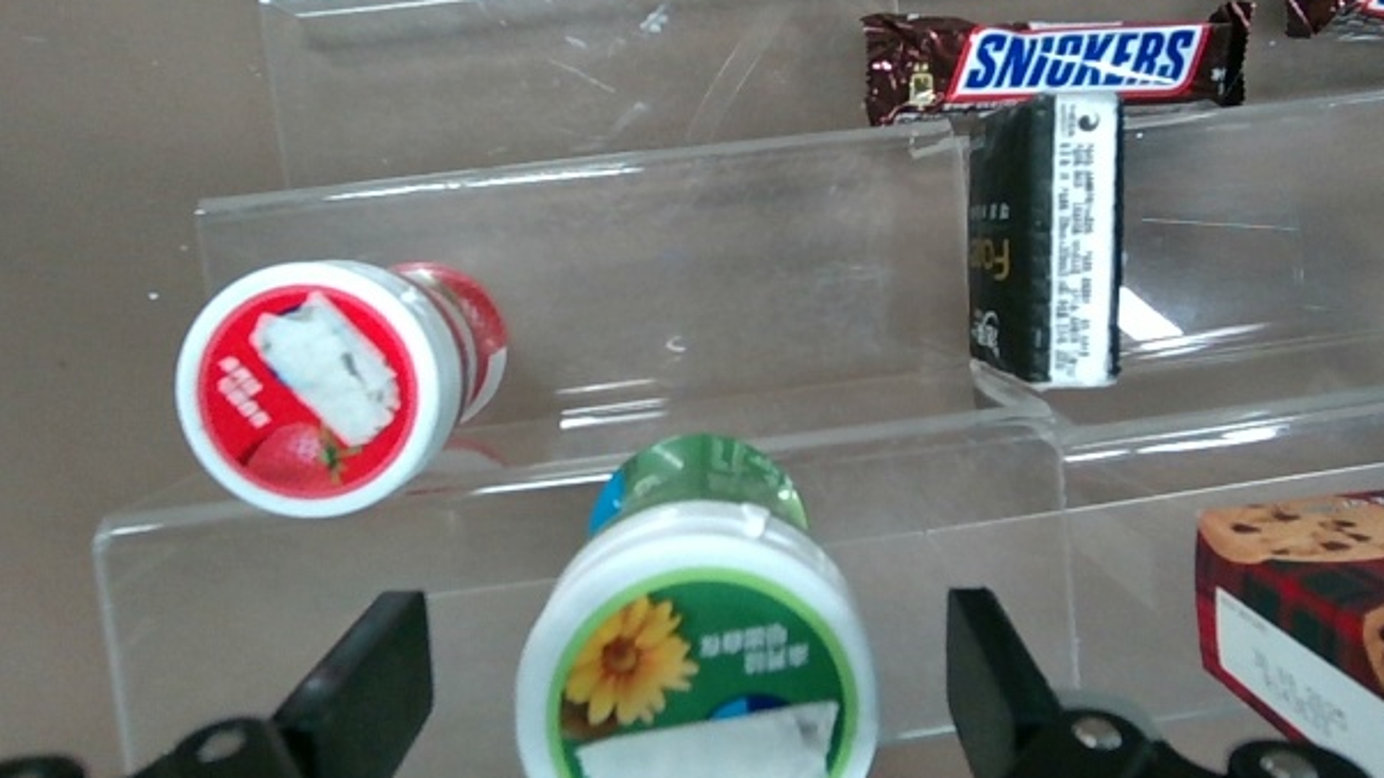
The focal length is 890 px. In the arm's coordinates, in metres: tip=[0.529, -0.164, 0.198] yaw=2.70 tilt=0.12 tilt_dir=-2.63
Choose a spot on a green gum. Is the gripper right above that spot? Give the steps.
Green gum: at (694, 700)
Going straight down, the gripper lands at: (692, 602)
Gap right in the picture ≈ 0.001 m
Gap up in the picture ≈ -0.004 m
Picture right, in the arm's axes = (cos(yaw), sin(yaw)) = (cos(2.70), sin(2.70)) = (-0.904, 0.427)
Picture up, in the arm's axes = (-sin(yaw), cos(yaw)) = (-0.427, -0.904)
Move = gap right × picture right + gap up × picture up = 0.001 × (-0.904, 0.427) + (-0.004) × (-0.427, -0.904) = (0.001, 0.004) m
New position = tip + move = (0.529, -0.164) + (0.001, 0.004) = (0.530, -0.160) m
Length of the move = √(0.001² + 0.004²) = 0.004 m
Lined up (within 0.02 m)? 0.004 < 0.02, so yes
